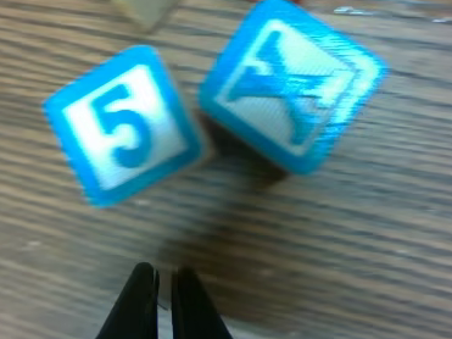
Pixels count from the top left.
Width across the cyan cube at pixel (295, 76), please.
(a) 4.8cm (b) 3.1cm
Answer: b
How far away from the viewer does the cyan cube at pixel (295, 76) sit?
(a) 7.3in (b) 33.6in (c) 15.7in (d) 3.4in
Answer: d
